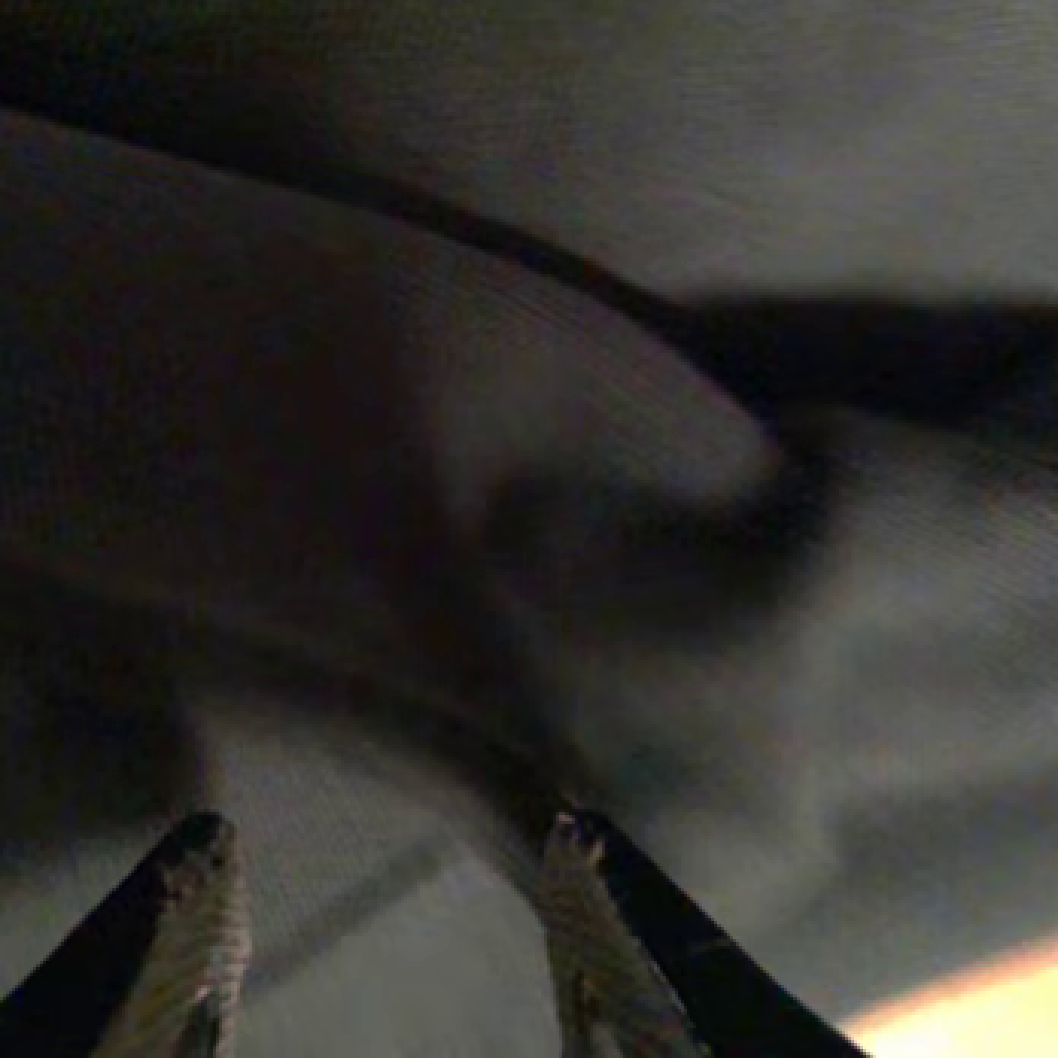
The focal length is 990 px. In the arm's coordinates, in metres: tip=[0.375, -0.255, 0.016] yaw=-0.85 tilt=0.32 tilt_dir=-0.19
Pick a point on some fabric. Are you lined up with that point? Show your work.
Fabric: at (360, 405)
Going straight down, the gripper lands at: (354, 784)
Error right in the picture: about 0.000 m
Error up in the picture: about 0.043 m
Picture right, in the arm's axes = (cos(yaw), sin(yaw)) = (cos(-0.85), sin(-0.85)) = (0.660, -0.751)
Picture up, in the arm's axes = (-sin(yaw), cos(yaw)) = (0.751, 0.660)
Move = error right * picture right + error up * picture up = 0.000 * (0.660, -0.751) + 0.043 * (0.751, 0.660) = (0.032, 0.028) m
New position = tip + move = (0.375, -0.255) + (0.032, 0.028) = (0.407, -0.227) m
Length of the move = sqrt(0.032^2 + 0.028^2) = 0.043 m
Lined up (within 0.02 m)? 0.043 >= 0.02, so no
